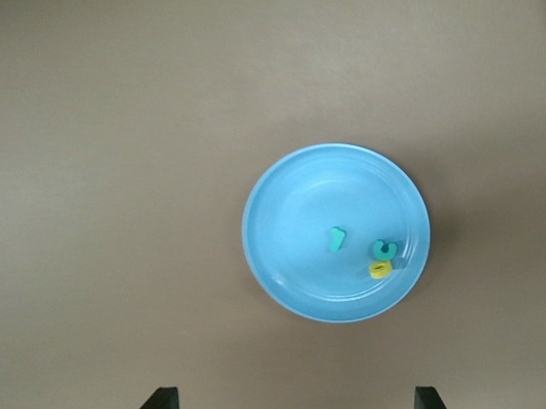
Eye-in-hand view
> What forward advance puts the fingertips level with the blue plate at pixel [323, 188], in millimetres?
273 millimetres
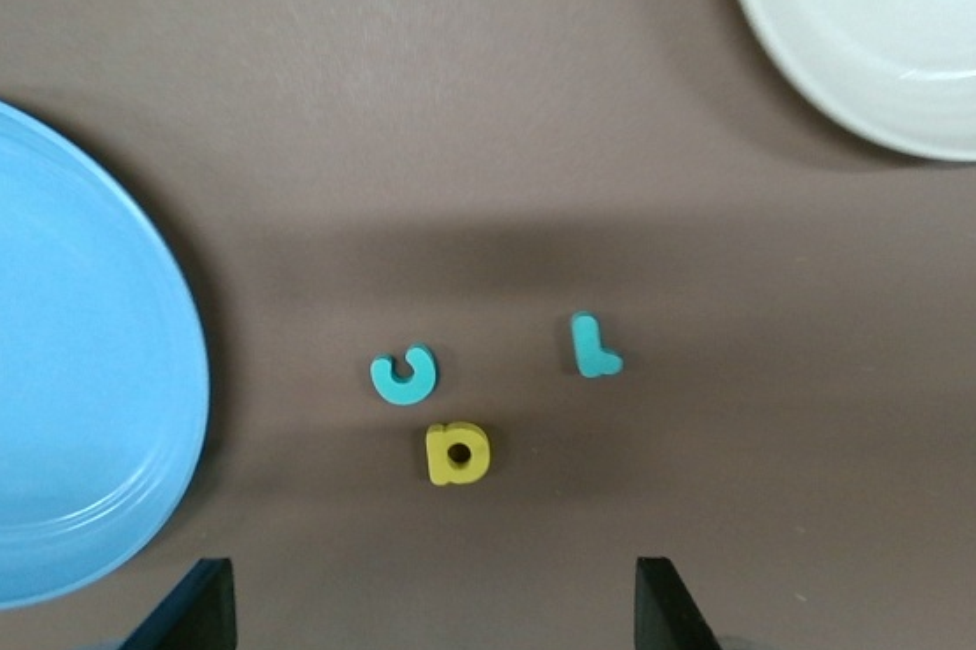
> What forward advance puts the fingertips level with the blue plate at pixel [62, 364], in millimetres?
97 millimetres
